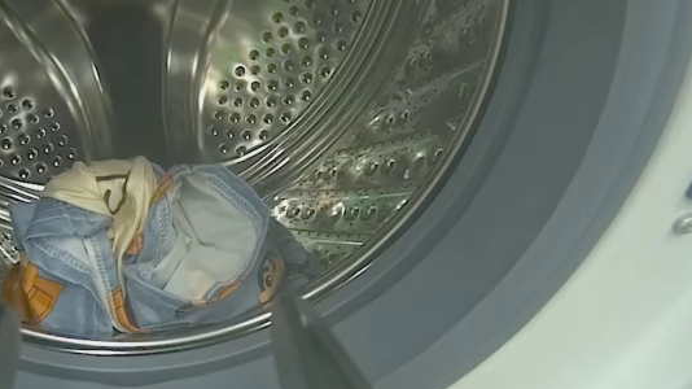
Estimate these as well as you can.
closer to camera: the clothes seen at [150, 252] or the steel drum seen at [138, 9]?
The clothes
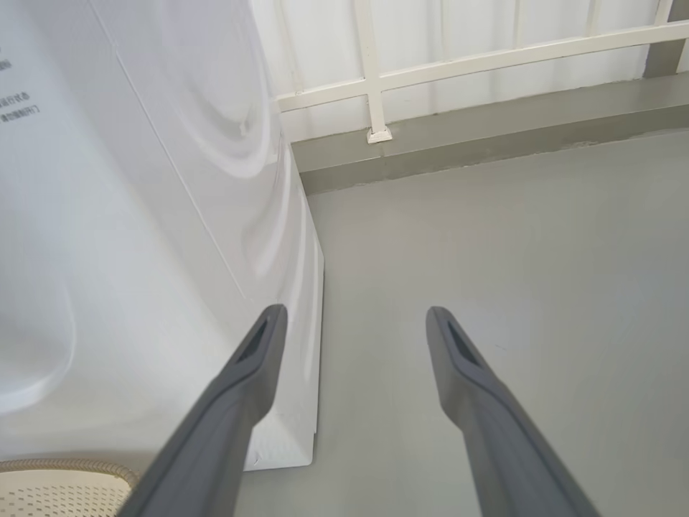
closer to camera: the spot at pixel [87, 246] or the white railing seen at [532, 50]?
The spot at pixel [87, 246]
